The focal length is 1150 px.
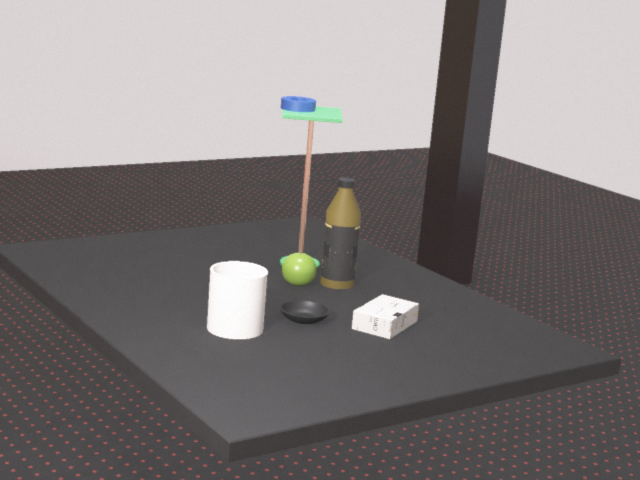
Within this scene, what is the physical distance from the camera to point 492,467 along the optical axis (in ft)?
11.152

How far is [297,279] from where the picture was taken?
2056 millimetres

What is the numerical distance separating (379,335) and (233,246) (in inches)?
20.55

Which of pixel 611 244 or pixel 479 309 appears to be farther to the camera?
pixel 611 244

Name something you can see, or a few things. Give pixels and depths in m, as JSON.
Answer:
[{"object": "bottle", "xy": [341, 238], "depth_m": 2.057}, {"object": "box", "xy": [385, 316], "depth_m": 1.863}]

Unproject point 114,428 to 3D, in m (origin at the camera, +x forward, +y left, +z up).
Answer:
(3.439, 0.617, -0.566)

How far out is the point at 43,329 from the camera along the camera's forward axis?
163.91 inches

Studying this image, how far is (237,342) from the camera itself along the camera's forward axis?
5.864 feet

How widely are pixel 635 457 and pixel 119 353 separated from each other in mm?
2288

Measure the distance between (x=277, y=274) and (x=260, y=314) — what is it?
0.327m

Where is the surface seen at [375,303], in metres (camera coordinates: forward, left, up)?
(1.921, -0.093, -0.106)

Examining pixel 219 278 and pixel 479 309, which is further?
pixel 479 309

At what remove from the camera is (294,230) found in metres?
2.441

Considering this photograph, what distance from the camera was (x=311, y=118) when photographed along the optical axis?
6.787 ft

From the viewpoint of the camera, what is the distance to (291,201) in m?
6.300

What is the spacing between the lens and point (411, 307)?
1917 mm

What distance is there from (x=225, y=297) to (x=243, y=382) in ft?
0.621
